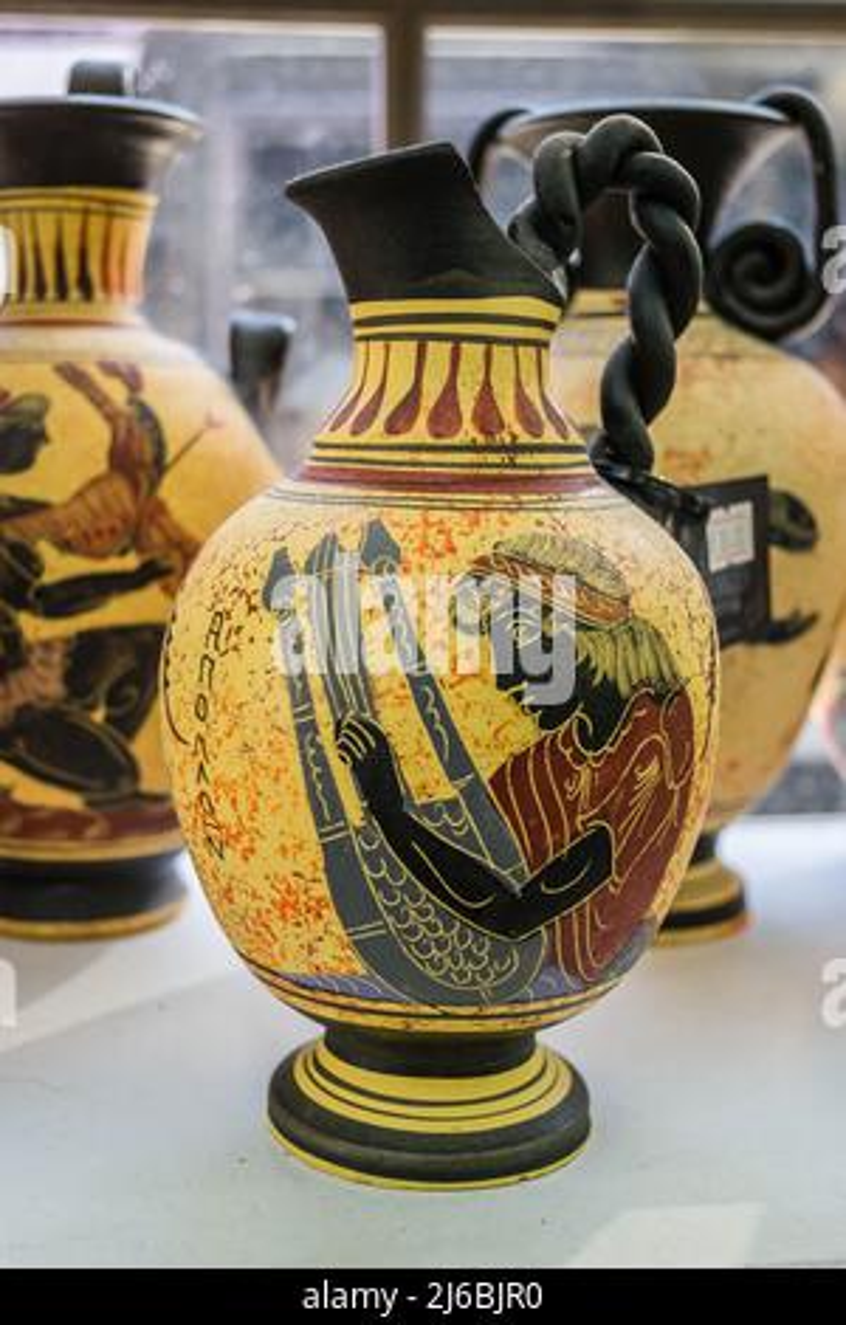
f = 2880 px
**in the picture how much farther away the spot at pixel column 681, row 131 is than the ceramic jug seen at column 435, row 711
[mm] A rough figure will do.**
157 millimeters

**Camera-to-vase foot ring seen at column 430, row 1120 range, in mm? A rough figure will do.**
680 millimeters

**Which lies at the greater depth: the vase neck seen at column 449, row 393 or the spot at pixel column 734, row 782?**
the spot at pixel column 734, row 782

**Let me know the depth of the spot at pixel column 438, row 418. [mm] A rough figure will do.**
662 millimeters

